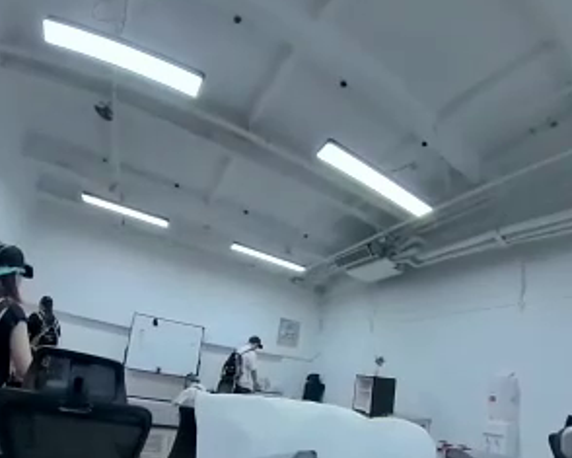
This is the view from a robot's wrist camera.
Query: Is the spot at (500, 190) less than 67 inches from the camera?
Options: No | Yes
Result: No
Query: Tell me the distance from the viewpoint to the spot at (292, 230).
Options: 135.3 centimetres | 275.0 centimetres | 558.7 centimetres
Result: 558.7 centimetres
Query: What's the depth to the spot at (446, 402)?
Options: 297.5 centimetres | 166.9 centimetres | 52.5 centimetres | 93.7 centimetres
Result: 297.5 centimetres
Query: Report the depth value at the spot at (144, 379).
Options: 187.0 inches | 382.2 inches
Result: 187.0 inches
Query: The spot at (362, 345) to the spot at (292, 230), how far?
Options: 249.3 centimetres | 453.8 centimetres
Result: 249.3 centimetres
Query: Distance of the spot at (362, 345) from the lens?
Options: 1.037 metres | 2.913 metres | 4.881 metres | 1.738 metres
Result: 4.881 metres
